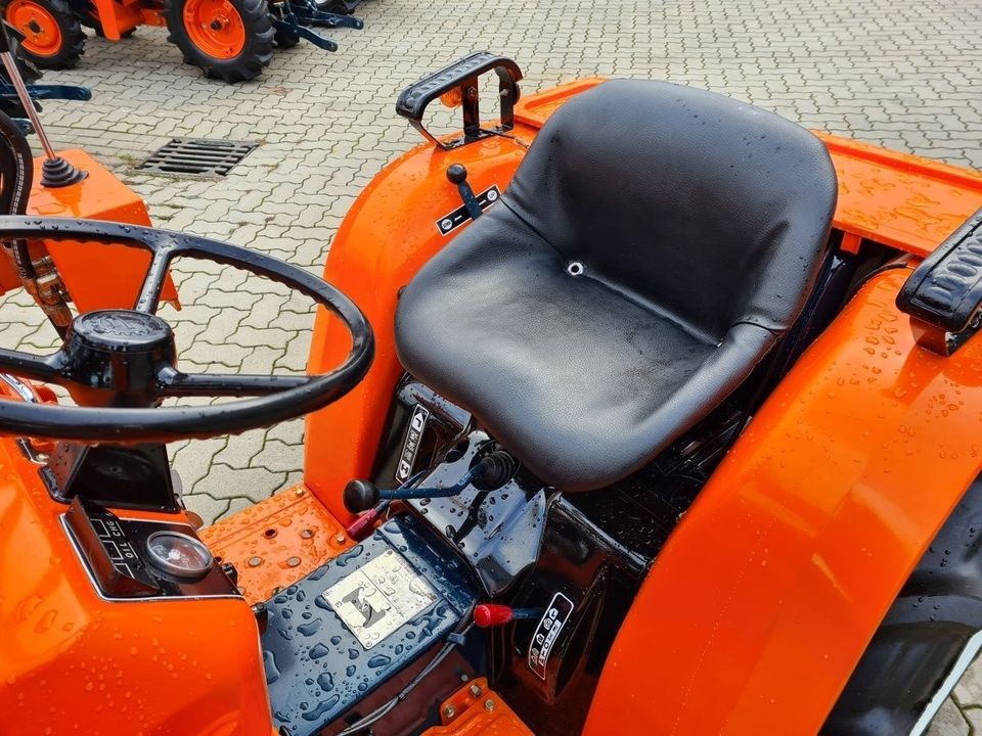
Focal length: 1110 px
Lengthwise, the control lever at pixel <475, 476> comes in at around 0.2 metres.
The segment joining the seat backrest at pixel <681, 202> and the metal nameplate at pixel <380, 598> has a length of 0.6 metres.
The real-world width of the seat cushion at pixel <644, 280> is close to 0.4 metres.
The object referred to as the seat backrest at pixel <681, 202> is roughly 0.4 metres long.
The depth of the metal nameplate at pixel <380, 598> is 1.4 metres.
